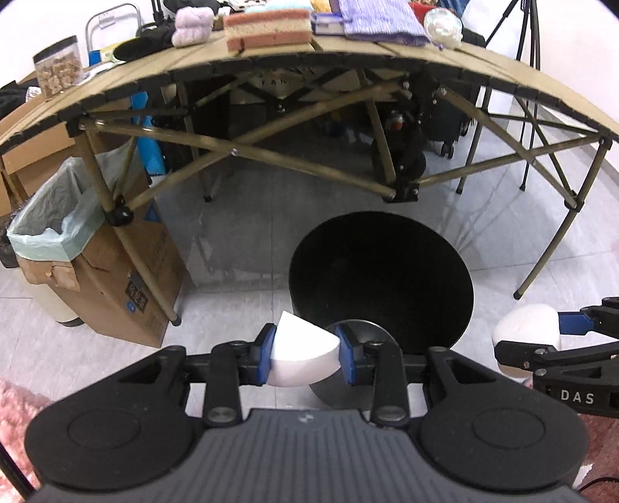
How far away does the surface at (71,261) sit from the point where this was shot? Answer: 0.307 meters
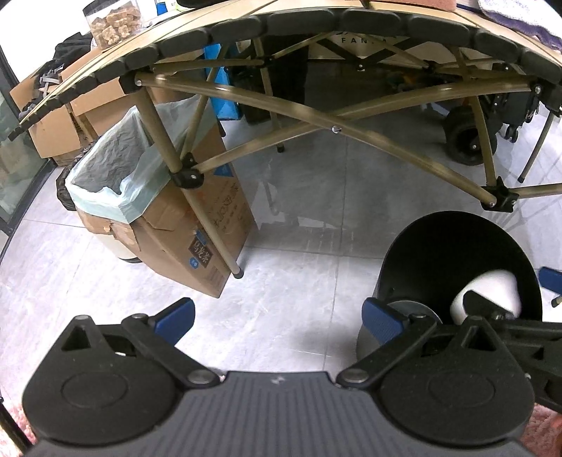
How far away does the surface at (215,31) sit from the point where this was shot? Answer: 0.094 meters
